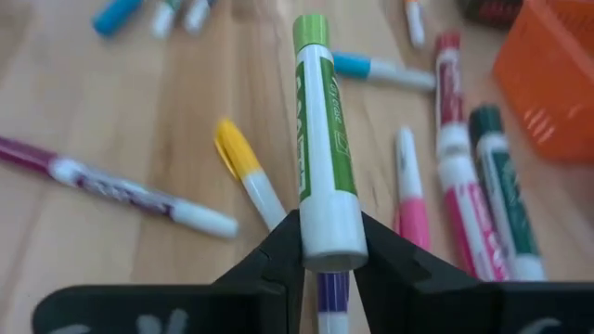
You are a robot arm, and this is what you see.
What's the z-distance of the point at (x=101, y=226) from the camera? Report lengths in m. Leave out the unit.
0.138

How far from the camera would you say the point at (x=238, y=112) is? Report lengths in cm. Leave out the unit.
18.4

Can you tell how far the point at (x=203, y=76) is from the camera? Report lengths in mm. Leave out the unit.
195

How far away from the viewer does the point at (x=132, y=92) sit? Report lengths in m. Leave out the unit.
0.180

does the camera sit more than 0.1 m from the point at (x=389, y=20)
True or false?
True

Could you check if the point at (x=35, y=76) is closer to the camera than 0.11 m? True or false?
False

